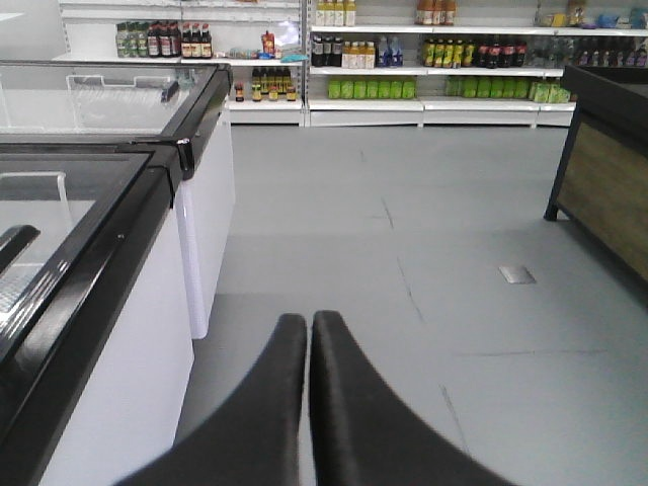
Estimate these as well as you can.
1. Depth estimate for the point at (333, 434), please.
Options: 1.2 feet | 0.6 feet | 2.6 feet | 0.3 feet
0.3 feet
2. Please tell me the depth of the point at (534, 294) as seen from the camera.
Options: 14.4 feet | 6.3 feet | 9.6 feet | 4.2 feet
6.3 feet
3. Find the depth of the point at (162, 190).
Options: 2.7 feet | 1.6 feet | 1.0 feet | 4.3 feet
2.7 feet
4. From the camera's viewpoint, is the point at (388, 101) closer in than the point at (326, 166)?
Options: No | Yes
No
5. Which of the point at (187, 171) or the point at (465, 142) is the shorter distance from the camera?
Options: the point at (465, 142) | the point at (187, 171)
the point at (187, 171)
